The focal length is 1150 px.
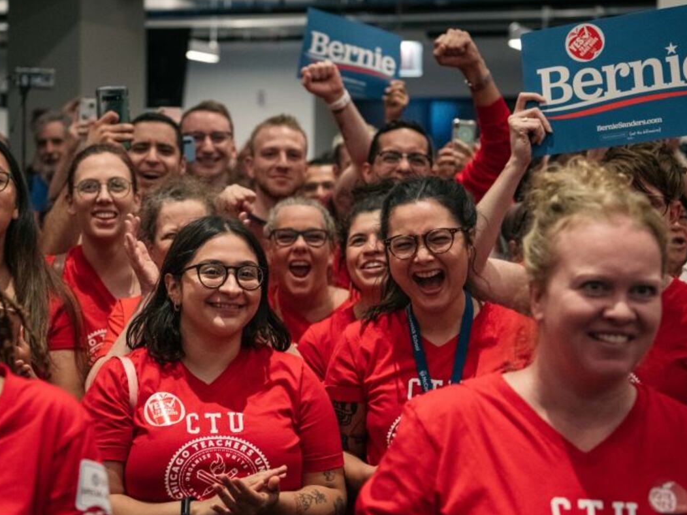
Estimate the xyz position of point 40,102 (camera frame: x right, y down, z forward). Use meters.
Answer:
(-3.06, -1.56, 11.50)

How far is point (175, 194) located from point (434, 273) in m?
1.27

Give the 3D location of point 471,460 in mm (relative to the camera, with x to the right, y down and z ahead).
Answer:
(236, 375, 2130)

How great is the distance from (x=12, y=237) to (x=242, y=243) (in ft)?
2.87

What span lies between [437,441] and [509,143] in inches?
80.9

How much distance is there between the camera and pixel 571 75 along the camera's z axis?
11.5ft

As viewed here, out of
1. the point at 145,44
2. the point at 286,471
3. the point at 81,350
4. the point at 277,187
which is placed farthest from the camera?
the point at 145,44

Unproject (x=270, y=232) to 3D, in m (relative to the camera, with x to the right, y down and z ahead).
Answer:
(-0.28, -0.10, 4.30)

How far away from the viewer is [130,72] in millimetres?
11998

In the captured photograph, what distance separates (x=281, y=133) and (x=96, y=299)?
5.72 feet

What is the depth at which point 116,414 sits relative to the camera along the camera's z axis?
9.68 ft

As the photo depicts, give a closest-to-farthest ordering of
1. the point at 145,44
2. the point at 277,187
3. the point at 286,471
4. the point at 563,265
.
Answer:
the point at 563,265
the point at 286,471
the point at 277,187
the point at 145,44

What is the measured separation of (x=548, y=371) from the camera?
2.17 meters

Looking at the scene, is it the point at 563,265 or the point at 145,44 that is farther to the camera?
the point at 145,44

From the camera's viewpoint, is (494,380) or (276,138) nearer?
(494,380)

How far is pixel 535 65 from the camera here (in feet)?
11.7

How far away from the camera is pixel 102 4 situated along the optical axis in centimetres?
1150

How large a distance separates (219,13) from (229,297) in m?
12.6

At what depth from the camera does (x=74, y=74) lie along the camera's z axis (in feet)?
36.8

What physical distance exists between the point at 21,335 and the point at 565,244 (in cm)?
165

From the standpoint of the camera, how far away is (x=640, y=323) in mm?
2074

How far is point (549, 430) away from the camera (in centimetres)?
213

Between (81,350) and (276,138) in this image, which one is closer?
(81,350)
